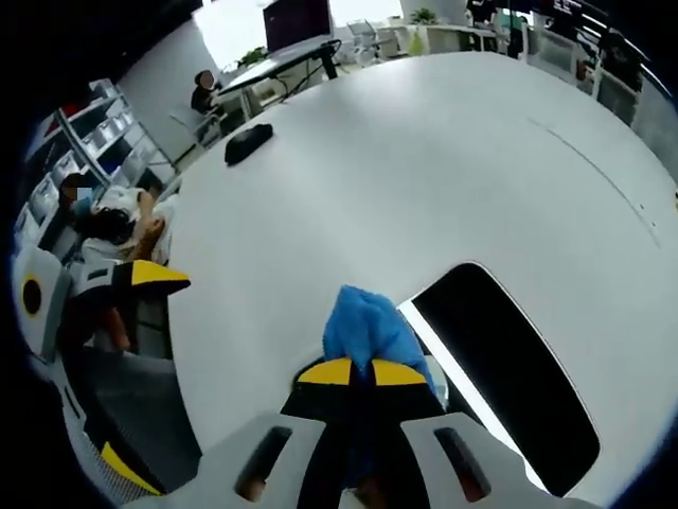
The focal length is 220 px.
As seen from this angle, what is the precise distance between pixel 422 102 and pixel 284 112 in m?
0.286

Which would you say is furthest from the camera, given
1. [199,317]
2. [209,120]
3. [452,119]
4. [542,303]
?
[209,120]

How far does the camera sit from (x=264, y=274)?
0.625 feet

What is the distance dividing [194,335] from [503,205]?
327 millimetres

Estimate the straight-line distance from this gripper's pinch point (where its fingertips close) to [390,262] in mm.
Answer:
67

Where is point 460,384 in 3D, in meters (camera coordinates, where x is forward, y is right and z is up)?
(0.110, 0.065, -0.077)

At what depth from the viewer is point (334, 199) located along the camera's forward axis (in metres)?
0.211

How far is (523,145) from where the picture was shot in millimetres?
192

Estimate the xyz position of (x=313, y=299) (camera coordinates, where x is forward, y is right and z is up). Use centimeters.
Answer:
(16.7, -3.1, -3.1)

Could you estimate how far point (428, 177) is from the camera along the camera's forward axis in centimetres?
19.7

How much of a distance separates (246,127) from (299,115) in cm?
16.6

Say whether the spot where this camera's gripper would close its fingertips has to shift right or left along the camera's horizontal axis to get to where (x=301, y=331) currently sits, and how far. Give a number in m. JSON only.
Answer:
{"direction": "left", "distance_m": 0.050}

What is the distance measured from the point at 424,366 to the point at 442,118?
0.301m

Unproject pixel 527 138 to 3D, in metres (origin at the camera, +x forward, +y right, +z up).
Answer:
(0.198, 0.232, 0.162)

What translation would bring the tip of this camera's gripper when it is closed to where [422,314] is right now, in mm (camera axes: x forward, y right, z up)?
(10, 33, 19)

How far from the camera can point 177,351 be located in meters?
0.175

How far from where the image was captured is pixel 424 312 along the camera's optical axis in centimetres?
13.8

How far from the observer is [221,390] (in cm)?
14.5

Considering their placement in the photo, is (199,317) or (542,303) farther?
(199,317)

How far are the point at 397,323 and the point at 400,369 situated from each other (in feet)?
0.099

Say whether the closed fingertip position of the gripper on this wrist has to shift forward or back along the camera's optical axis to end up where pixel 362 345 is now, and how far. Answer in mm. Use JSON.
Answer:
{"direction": "back", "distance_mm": 21}

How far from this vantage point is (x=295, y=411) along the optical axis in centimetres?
6.4

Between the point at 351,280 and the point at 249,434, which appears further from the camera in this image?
the point at 351,280

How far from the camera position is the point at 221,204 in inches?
10.65

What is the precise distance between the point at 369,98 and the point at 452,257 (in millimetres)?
338

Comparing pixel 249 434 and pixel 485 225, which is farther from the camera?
pixel 485 225

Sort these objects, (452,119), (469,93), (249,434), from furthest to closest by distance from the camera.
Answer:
(469,93), (452,119), (249,434)
